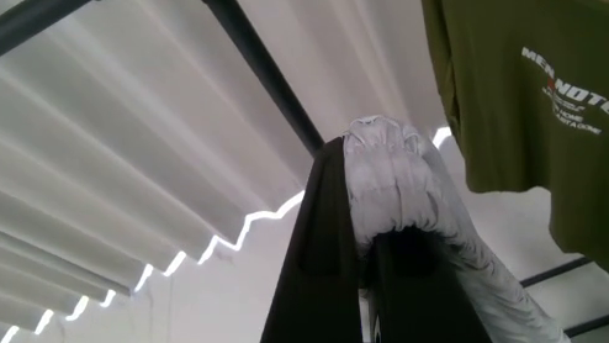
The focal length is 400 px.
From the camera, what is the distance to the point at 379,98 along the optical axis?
4.079 ft

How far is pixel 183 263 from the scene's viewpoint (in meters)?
1.62

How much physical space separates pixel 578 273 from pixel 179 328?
127.9 cm

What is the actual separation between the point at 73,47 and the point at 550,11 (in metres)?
0.96

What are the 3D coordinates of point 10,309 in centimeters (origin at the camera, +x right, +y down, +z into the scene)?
(-121.2, 56.7, 167.8)

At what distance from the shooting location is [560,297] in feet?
3.28

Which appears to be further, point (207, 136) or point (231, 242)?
point (231, 242)

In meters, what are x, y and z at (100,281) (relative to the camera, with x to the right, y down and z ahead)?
(-0.813, 0.440, 1.617)

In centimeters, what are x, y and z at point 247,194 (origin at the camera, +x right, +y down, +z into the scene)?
(-21.0, 8.3, 147.8)

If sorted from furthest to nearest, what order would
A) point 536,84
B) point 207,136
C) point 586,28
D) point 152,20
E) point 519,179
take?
point 207,136 → point 152,20 → point 519,179 → point 536,84 → point 586,28

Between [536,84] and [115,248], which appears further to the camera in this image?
[115,248]

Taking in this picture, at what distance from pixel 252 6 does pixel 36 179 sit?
0.81 meters

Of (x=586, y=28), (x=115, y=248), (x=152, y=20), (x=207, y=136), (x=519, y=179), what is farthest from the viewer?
(x=115, y=248)

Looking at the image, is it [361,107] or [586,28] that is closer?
[586,28]

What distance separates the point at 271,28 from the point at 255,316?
91.8 cm

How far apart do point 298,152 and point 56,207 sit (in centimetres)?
79.4

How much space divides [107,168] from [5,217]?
380mm

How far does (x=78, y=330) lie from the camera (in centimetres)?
168.1

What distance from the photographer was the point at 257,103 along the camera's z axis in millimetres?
1167

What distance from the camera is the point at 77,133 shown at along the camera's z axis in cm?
109.9

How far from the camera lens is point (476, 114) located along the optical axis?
2.041 feet

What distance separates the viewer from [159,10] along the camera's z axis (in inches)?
36.09

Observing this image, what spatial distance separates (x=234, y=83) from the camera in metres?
1.10
